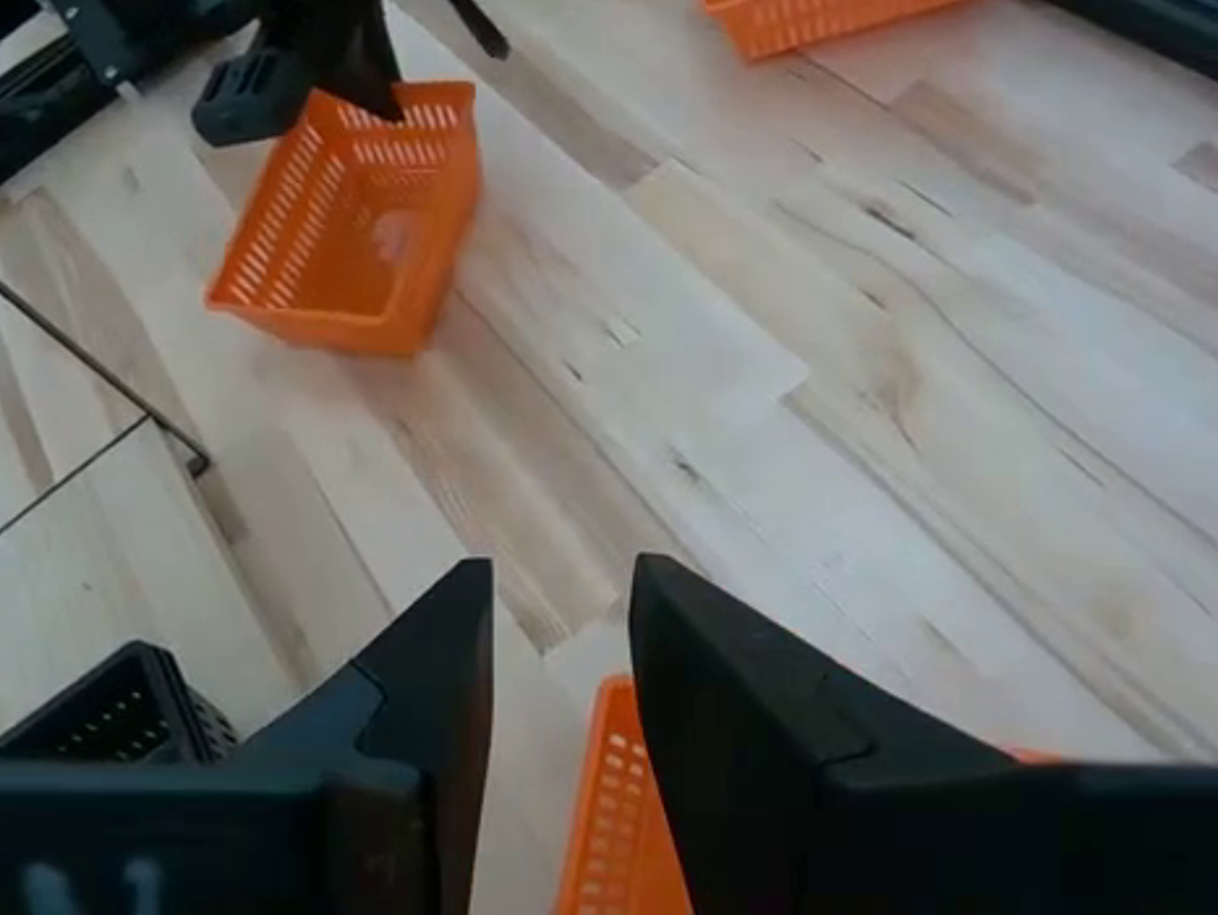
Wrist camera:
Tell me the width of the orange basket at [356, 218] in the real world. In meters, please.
Around 0.12 m
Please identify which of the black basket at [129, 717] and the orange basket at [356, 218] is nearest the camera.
The black basket
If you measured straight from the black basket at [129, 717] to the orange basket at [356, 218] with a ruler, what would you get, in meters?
Around 0.32 m
